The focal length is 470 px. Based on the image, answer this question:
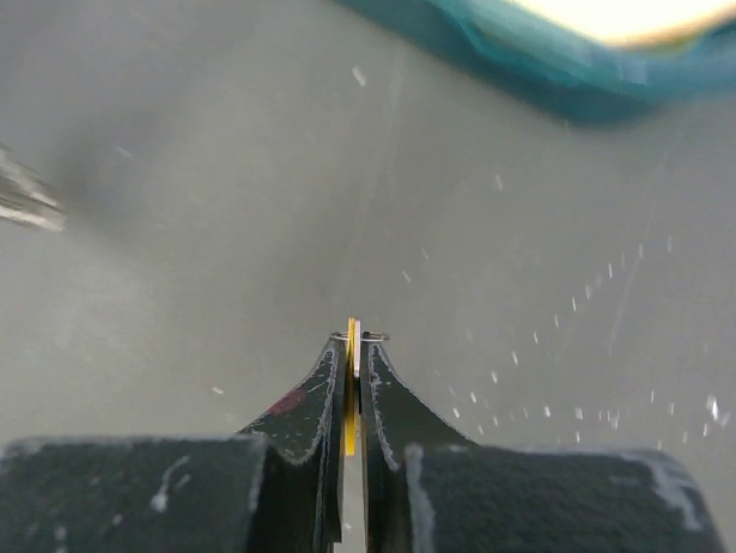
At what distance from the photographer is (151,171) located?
0.971ft

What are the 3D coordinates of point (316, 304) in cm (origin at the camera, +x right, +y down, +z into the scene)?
(-2.9, 1.6, 26.3)

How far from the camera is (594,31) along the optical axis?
0.251 meters

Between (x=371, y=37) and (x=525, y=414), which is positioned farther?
(x=371, y=37)

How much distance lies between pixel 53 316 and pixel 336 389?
249 millimetres

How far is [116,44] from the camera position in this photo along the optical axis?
1.067 ft

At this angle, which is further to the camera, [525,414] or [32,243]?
[32,243]

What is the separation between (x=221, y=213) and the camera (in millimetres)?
284

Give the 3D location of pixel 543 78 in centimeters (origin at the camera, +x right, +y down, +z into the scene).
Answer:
(10.1, -11.3, 26.8)

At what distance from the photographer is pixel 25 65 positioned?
328mm

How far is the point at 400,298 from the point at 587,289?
10.1 cm

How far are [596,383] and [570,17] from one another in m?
0.199

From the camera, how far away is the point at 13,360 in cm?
27.2

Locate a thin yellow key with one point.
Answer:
[351,399]

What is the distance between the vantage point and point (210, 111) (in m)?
0.304

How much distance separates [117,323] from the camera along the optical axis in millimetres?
272

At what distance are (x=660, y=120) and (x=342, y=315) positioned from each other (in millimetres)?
217

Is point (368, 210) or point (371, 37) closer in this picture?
point (368, 210)
